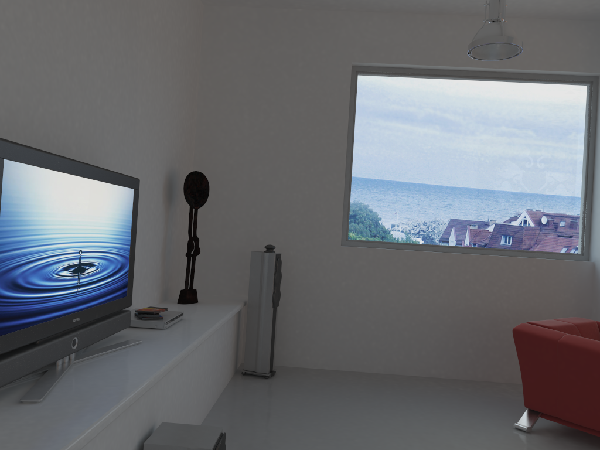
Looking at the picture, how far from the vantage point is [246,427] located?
135 inches

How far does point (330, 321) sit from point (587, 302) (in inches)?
96.1

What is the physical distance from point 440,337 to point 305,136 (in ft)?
7.66

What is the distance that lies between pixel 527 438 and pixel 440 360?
4.79 feet

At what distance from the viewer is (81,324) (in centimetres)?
242

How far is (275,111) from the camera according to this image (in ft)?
16.8

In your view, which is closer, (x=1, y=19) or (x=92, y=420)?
(x=92, y=420)

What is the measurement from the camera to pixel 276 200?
509cm

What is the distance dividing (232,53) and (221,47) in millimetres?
126

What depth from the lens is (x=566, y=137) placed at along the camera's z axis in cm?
508

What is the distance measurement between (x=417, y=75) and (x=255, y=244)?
2318mm

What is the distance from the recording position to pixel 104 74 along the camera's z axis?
3047mm

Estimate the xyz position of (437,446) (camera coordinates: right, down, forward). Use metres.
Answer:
(0.88, 1.41, 3.32)

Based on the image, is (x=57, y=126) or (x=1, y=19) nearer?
(x=1, y=19)

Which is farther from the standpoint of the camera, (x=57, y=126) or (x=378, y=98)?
(x=378, y=98)

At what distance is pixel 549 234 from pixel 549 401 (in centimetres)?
196

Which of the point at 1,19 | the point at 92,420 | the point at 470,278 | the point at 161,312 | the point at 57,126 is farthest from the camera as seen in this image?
the point at 470,278

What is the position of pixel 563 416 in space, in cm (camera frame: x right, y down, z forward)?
(180, 131, 356)

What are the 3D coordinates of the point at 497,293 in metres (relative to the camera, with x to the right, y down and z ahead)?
(1.89, 0.66, 4.97)

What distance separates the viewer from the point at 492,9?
3.75 metres

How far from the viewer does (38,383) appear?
2.02 m

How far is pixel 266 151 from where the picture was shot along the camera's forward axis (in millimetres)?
5103

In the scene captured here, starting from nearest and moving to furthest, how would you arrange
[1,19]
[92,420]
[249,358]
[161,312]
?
[92,420] < [1,19] < [161,312] < [249,358]
